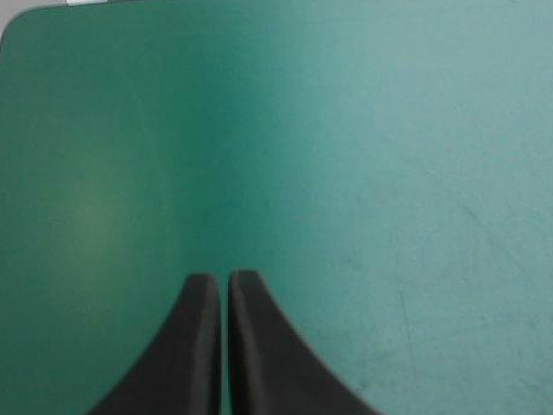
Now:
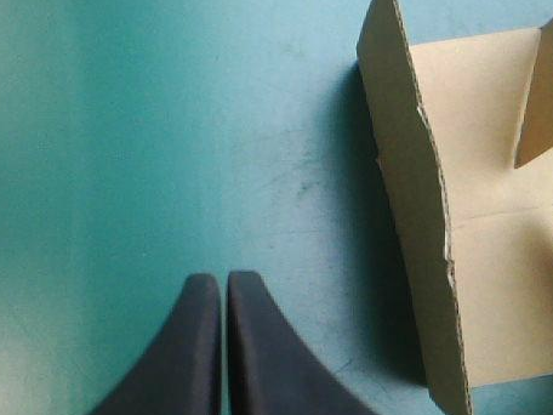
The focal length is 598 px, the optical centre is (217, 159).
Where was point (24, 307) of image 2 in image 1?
out of view
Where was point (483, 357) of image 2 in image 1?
out of view
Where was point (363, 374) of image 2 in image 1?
out of view
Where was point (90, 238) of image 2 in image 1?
out of view
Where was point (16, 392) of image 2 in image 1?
out of view
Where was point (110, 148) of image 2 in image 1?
hidden
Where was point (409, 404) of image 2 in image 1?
out of view
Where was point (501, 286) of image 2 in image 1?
out of view
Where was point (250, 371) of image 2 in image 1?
on the gripper
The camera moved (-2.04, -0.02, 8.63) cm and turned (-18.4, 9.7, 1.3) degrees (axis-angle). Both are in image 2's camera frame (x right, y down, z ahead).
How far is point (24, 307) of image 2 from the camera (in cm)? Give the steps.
Match in image 1: out of view, so can't triangulate
Depth ≈ 31.1 cm
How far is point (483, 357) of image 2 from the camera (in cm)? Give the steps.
Match in image 1: out of view, so can't triangulate
Depth ≈ 29.9 cm
